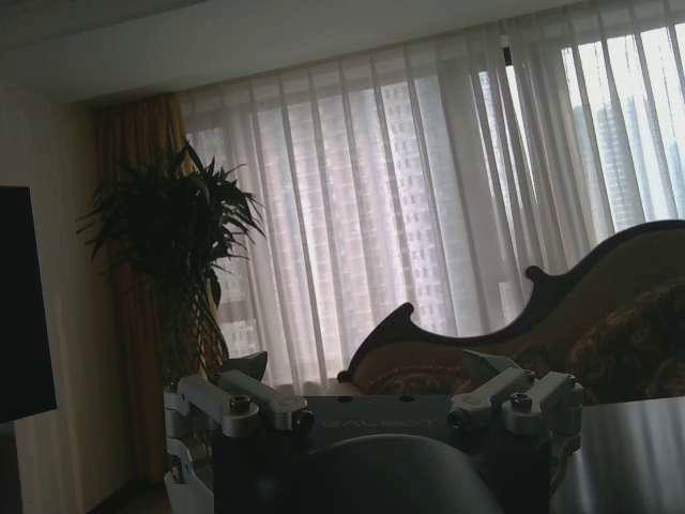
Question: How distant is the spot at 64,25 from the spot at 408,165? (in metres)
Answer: The distance of the spot at 408,165 from the spot at 64,25 is about 1.713 m.

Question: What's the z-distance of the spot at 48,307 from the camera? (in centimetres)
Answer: From the viewpoint of this photo, the spot at 48,307 is 199.1 cm away.

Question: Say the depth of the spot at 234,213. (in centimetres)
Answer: The depth of the spot at 234,213 is 200.6 cm.

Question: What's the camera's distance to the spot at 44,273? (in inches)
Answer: The spot at 44,273 lies at roughly 79.0 in from the camera.

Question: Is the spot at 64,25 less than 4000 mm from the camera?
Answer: yes

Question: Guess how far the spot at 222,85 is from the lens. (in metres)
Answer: In this image, the depth of the spot at 222,85 is roughly 2.562 m.

